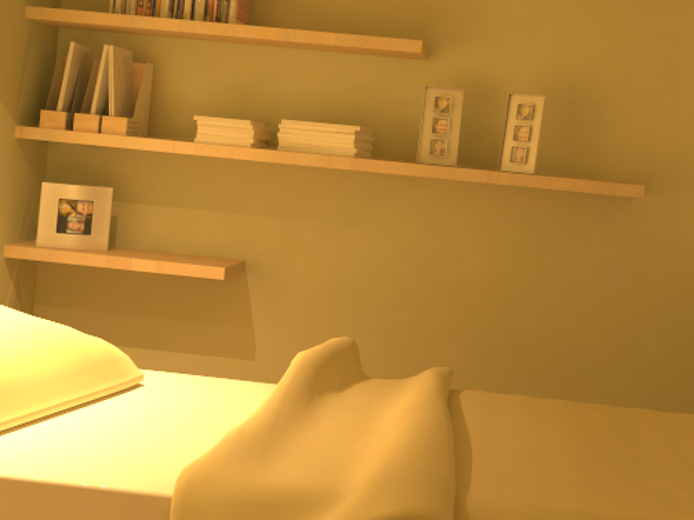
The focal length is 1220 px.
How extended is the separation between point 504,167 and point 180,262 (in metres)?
1.12

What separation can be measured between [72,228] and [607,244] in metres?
1.83

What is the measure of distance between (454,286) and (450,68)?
0.76 metres

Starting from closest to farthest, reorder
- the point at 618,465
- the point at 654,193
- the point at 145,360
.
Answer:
the point at 618,465
the point at 654,193
the point at 145,360

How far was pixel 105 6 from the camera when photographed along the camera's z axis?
4364 millimetres

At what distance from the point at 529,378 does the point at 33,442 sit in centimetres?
220

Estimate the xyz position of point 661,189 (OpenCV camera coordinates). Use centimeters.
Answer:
(108, -24, 414)

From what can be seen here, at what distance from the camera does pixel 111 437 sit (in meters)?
2.52

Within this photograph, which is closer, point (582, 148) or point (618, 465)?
point (618, 465)

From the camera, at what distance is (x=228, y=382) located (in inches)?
125

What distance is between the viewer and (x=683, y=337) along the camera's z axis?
4.17 m

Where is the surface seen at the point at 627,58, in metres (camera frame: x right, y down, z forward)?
(0.96, -0.69, 4.12)

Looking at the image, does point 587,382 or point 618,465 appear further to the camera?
point 587,382

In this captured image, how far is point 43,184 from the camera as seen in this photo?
4.19 metres

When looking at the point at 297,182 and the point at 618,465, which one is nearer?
the point at 618,465

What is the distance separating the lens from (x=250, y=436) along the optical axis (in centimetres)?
234

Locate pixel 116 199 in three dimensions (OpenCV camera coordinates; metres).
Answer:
(-0.82, -0.22, 4.41)

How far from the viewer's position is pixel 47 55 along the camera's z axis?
432cm

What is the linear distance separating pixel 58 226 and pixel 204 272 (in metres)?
0.55

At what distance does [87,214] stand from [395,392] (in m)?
1.66

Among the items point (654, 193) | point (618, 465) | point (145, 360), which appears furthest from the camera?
point (145, 360)

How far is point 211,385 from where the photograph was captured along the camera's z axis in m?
3.11

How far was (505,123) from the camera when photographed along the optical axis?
13.2 ft
